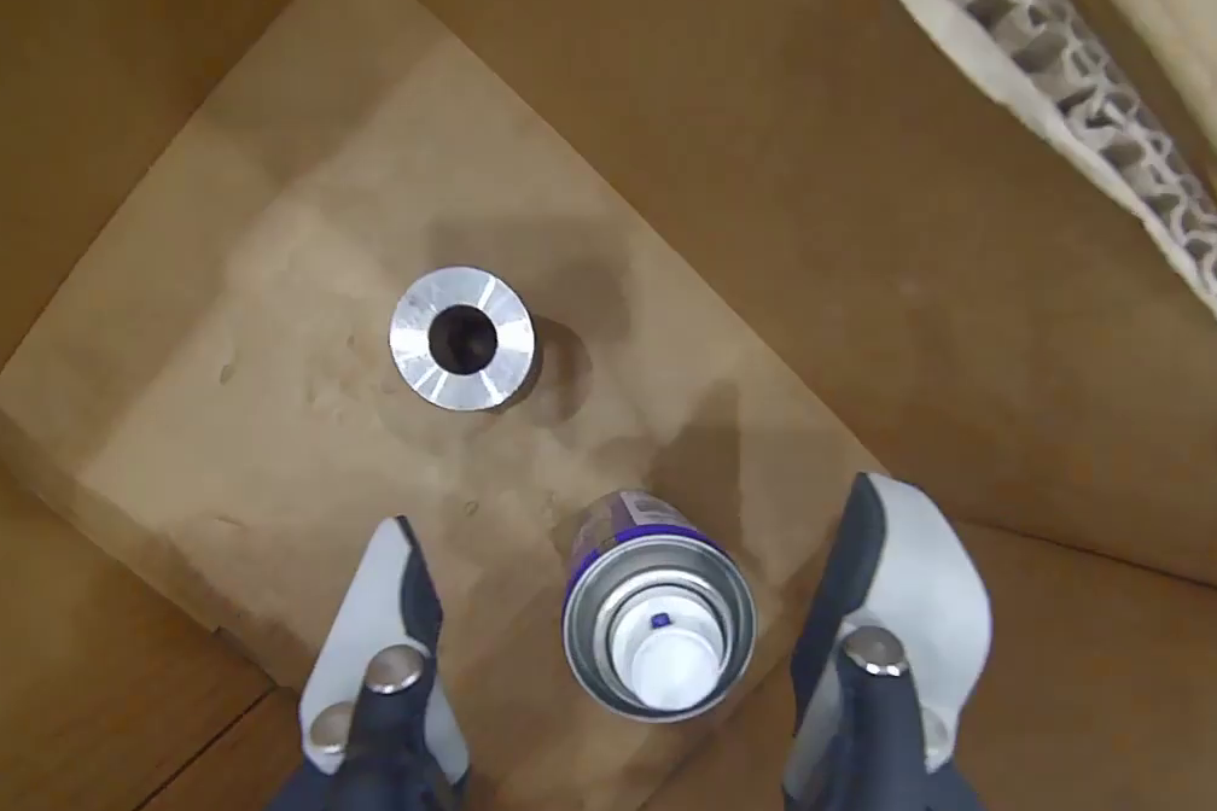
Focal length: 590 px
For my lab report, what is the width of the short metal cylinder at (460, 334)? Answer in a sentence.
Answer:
To fit around the short metal cylinder at (460, 334), the fingers should spread 39 millimeters.
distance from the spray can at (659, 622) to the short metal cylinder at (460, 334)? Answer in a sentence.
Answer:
The segment joining the spray can at (659, 622) and the short metal cylinder at (460, 334) has a length of 104 millimeters.
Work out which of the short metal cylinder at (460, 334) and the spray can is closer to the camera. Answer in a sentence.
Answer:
When the short metal cylinder at (460, 334) and the spray can are compared by distance to the camera, the closer is the spray can.
